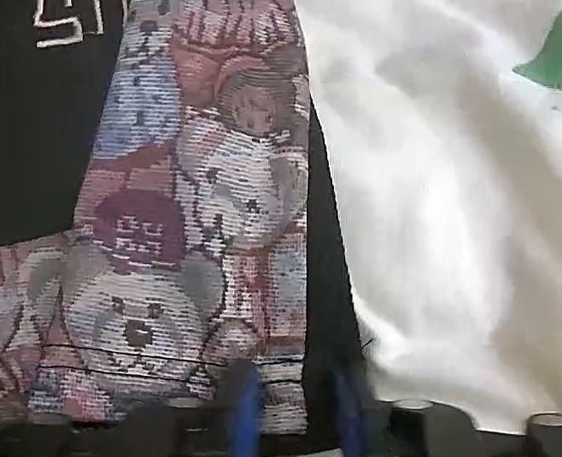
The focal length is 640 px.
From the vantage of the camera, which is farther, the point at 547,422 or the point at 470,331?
the point at 470,331

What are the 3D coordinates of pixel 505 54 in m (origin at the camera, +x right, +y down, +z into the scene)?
(0.070, -0.055, 0.187)

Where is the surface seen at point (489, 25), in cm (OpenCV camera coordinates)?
(7.0, -6.8, 19.8)

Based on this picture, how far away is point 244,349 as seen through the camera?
136 millimetres

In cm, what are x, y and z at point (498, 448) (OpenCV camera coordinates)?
(3.1, 3.1, 8.4)

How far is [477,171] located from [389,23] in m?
0.068

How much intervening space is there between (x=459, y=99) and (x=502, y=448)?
0.125 metres

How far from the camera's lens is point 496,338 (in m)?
0.151

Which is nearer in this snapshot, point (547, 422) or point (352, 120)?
point (547, 422)

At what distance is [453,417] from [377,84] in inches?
5.05

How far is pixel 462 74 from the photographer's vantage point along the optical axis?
189 mm

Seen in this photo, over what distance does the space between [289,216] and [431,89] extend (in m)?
0.073

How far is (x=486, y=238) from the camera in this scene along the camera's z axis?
16.3 centimetres

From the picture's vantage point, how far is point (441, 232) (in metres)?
0.167

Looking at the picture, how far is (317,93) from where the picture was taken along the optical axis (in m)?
0.197

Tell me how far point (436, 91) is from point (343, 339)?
0.092 metres

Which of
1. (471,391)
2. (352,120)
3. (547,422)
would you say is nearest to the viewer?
(547,422)

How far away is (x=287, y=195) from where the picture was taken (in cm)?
15.2

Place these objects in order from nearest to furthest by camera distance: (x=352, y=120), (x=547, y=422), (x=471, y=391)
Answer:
(x=547, y=422)
(x=471, y=391)
(x=352, y=120)

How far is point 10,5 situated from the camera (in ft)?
0.694

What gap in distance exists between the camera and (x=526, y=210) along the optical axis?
16.2 cm
